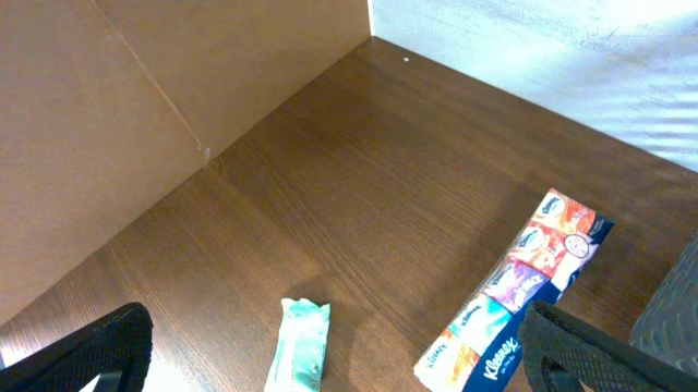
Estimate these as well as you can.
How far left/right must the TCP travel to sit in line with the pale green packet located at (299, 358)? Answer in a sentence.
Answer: The side offset from the fingertips to the pale green packet located at (299, 358) works out to 2.1 in left.
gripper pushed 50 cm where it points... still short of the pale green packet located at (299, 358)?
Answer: no
